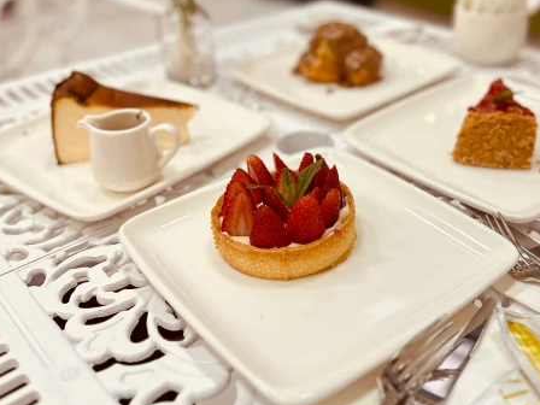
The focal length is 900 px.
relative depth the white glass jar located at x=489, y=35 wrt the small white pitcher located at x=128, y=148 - 0.25 m
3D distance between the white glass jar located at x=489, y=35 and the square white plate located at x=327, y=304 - 0.44 m
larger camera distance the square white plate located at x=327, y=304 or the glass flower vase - the glass flower vase
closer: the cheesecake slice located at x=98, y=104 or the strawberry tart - the strawberry tart
